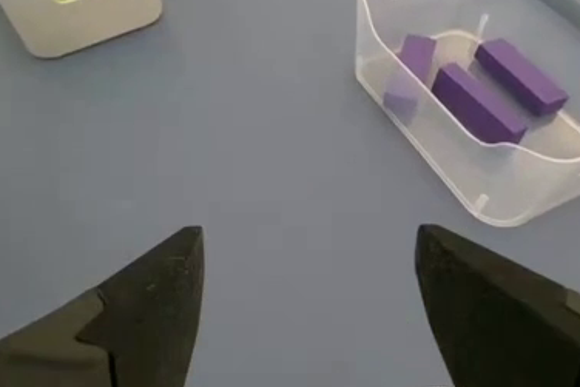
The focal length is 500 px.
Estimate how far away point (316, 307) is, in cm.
28.4
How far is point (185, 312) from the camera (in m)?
0.087
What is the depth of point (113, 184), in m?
0.339
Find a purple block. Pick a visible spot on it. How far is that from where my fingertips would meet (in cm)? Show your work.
Where the fingertips would meet: at (307, 245), depth ≈ 10.9 cm
Purple block: at (523, 79), depth ≈ 37.2 cm
Forward = object depth − fingertip depth = 37.2 − 10.9 = 26.3 cm
Right of the fingertips ≈ 18.8 cm
Down from the fingertips ≈ -7.9 cm
Straight-line distance = √(forward² + right² + down²) = √(26.3² + 18.8² + (-7.9)²) = 33.3 cm
